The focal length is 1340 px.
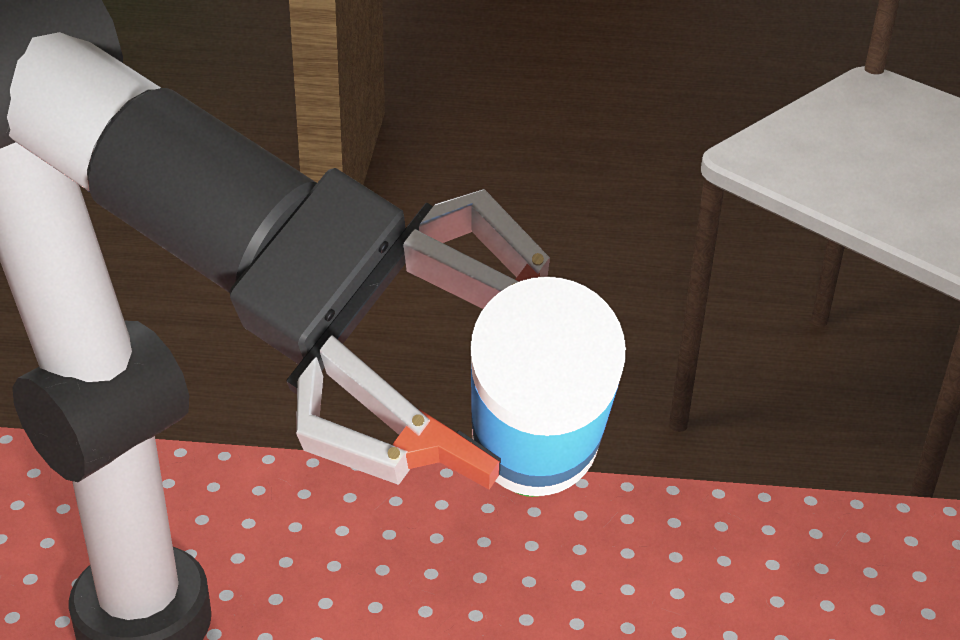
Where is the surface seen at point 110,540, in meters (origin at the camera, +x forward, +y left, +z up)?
(0.803, 0.221, -0.132)

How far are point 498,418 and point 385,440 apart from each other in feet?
5.09

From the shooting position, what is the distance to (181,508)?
0.97 meters

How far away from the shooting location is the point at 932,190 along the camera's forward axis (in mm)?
1698

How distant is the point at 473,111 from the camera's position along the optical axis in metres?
2.81

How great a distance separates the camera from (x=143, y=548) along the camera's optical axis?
814 mm

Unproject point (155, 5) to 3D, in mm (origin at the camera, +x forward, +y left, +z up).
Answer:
(3191, 770, 746)

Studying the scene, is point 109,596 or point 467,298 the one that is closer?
point 467,298

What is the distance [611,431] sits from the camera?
201.0 centimetres

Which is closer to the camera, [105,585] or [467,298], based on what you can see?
[467,298]

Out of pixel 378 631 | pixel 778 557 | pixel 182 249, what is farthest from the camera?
pixel 778 557

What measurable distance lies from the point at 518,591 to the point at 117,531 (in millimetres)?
276

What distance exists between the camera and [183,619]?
2.781 ft

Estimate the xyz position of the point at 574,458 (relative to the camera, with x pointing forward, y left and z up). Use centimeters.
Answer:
(48.1, -3.4, -5.0)

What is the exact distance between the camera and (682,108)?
2838 millimetres

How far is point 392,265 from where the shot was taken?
521 millimetres

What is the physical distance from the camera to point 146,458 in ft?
2.57

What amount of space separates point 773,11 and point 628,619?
260.4cm

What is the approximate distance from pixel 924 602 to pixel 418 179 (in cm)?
177.6

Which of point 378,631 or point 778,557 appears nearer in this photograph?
point 378,631

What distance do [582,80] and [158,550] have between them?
2247mm

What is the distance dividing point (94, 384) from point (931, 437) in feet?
3.99

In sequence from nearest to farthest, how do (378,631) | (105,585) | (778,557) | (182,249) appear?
(182,249) → (105,585) → (378,631) → (778,557)
